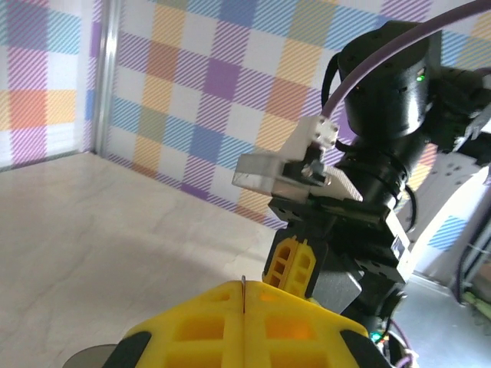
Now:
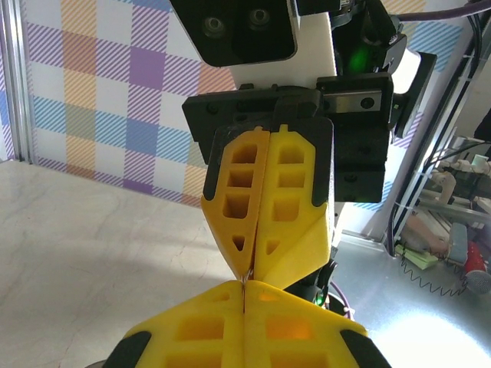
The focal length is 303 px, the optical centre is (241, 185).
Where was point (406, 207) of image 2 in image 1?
[482, 251]
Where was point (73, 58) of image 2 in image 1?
[155, 65]
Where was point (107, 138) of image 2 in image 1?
[173, 141]
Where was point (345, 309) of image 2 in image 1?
[406, 351]
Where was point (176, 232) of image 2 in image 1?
[230, 240]
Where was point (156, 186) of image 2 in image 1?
[211, 194]
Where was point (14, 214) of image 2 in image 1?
[84, 199]
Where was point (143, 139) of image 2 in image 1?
[207, 146]
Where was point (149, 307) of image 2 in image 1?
hidden
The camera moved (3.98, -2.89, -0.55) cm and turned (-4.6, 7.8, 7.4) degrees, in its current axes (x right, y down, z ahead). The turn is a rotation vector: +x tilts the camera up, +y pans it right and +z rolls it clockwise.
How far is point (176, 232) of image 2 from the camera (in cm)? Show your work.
Match in image 1: (230, 240)
Lens distortion: small
With the camera's turn undone = (230, 240) rotated by (4.6, -7.8, -7.4) degrees = (194, 219)
Parallax in x = 194 - 176 = 18 px
Pixels from centre = 194 - 241 = -47 px
Depth = (focal length × move right - pixels from centre × move ahead) / parallax = (303 × 3.98 - (-47) × (-0.55)) / 18 = (1205.94 - 25.85) / 18 = 1180.09 / 18 = 65.6 cm
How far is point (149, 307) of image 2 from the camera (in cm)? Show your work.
Match in image 1: hidden, so can't triangulate
Depth by eye ≈ 46.5 cm
